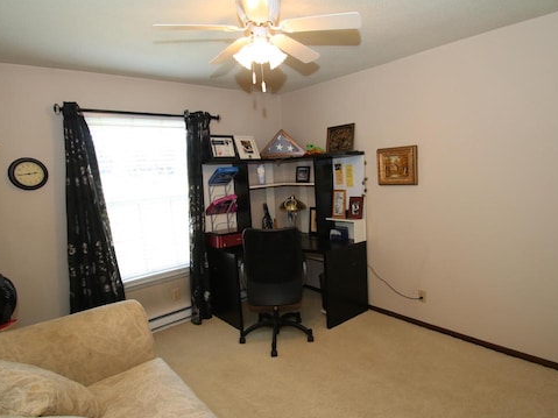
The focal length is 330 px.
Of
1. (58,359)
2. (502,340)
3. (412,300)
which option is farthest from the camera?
(412,300)

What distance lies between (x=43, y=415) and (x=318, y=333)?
220 cm

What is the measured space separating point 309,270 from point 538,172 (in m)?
2.57

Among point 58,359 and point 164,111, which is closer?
point 58,359

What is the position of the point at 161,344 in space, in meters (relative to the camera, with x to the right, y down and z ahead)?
(-1.06, 1.23, 3.03)

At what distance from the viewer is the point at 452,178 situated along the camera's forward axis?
262 cm

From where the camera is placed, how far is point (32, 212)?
8.71 feet

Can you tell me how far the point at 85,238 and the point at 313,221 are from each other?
7.35 feet

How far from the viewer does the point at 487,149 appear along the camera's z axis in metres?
2.40

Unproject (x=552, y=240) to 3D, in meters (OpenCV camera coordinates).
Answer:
(1.84, 0.21, 2.15)

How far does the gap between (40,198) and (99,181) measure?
1.43 feet

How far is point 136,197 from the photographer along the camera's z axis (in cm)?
316

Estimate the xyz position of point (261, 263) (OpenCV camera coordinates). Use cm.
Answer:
(-14, 45, 270)

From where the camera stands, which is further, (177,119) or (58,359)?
(177,119)

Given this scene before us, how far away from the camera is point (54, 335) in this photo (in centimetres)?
175

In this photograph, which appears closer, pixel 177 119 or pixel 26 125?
pixel 26 125

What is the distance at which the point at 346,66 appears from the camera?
3036 mm

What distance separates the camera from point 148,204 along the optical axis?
10.6 ft

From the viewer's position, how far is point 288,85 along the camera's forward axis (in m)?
3.66

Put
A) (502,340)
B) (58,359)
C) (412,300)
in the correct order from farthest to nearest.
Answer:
1. (412,300)
2. (502,340)
3. (58,359)

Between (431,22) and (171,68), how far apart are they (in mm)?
2003

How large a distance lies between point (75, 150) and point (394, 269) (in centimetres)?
293

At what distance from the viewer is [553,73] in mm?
2069
